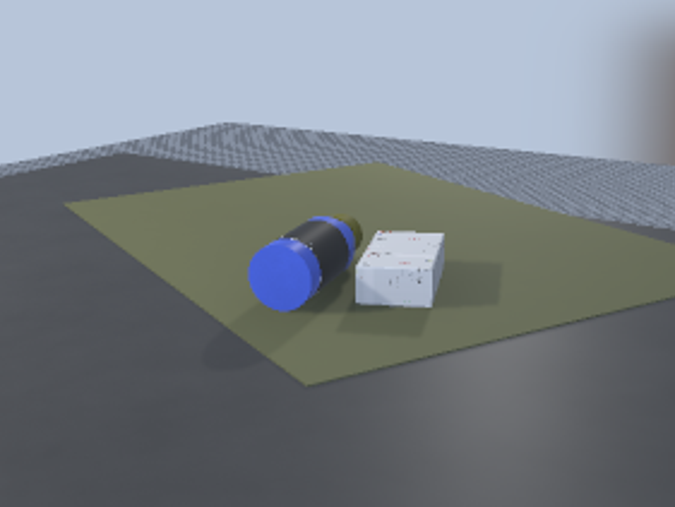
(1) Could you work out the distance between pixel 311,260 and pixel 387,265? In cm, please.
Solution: 5
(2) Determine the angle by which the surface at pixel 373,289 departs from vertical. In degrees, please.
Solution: 0
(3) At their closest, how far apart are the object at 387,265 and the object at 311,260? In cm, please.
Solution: 1
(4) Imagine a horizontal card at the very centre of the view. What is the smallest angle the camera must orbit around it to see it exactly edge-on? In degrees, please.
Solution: 16
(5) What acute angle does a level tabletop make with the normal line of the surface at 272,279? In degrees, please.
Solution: 0
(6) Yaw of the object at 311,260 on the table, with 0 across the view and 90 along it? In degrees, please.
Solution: 69
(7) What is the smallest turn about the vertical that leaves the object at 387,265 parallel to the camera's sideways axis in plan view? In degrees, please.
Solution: 79
